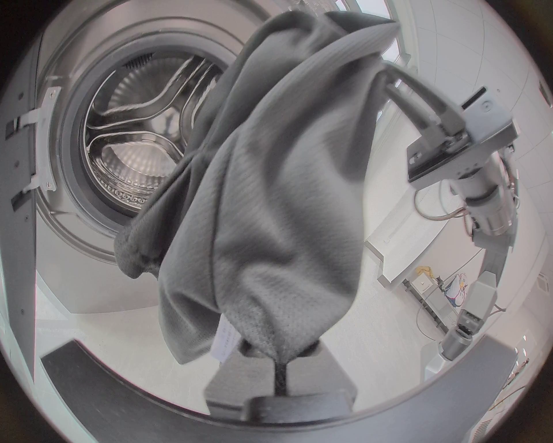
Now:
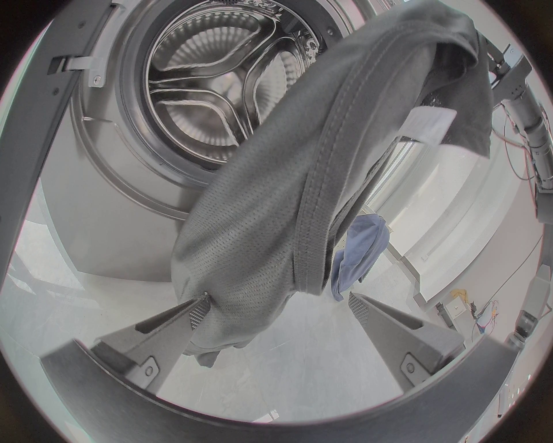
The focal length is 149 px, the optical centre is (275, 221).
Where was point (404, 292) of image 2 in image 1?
[370, 273]
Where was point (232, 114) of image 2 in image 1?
[175, 147]
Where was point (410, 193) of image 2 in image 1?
[367, 182]
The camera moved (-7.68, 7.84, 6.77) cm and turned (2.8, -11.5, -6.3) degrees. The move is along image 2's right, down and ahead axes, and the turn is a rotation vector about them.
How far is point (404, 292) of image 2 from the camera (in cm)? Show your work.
In image 1: (370, 273)
Lens distortion: too large to triangulate
Depth ≈ 113.4 cm
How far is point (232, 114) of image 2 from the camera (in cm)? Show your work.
In image 1: (175, 147)
Lens distortion: too large to triangulate
Depth ≈ 37.8 cm
